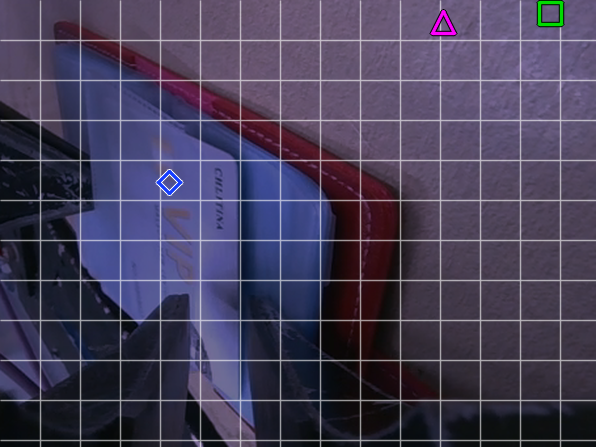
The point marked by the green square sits eight centimetres from the camera.
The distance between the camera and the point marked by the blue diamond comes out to fifteen centimetres.
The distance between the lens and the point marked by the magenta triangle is nine centimetres.
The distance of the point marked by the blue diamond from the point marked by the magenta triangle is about eight centimetres.
